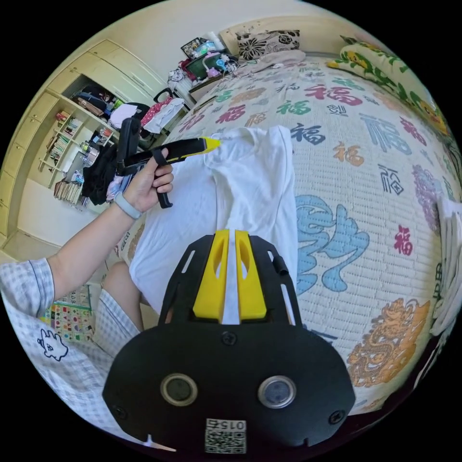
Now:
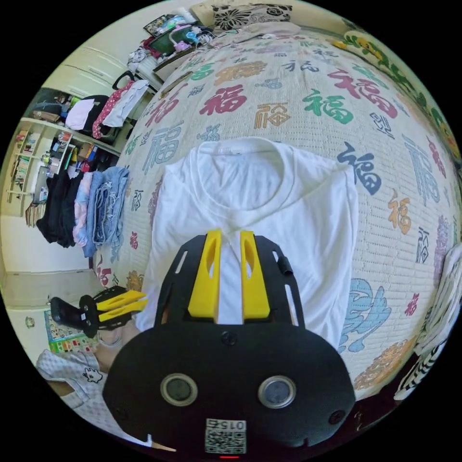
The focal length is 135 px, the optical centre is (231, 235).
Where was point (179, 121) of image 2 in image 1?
[202, 128]
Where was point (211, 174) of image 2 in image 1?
[213, 152]
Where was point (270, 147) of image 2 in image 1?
[247, 133]
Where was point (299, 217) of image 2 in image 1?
[258, 162]
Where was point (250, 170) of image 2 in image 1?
[235, 146]
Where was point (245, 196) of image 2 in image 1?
[230, 158]
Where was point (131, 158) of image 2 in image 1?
hidden
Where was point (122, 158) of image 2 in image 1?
hidden
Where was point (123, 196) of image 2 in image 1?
hidden
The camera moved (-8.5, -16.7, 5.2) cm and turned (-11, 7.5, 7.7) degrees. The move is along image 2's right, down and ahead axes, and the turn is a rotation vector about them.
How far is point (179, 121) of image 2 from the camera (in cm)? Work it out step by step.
Same point in image 1: (202, 128)
Lens distortion: too large to triangulate
Estimated depth ≈ 26.3 cm
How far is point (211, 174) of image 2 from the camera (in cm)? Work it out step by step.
Same point in image 1: (213, 152)
Lens distortion: too large to triangulate
Estimated depth ≈ 21.1 cm
